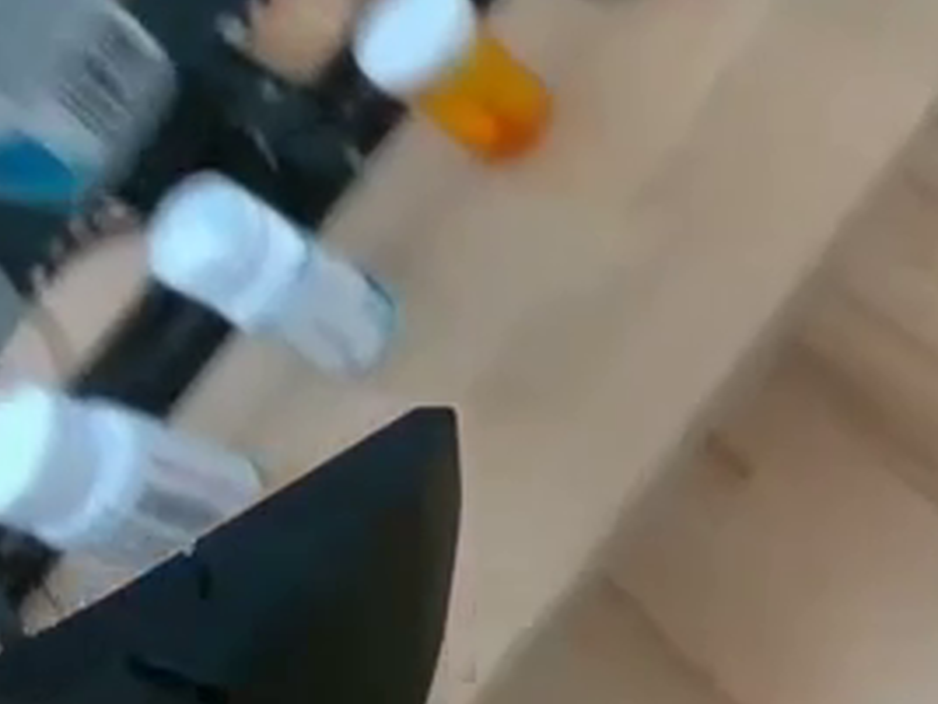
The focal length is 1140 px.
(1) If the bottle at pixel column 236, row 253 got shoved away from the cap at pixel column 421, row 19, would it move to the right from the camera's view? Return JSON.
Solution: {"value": "no"}
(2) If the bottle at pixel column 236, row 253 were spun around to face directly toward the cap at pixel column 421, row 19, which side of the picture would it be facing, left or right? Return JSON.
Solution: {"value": "right"}
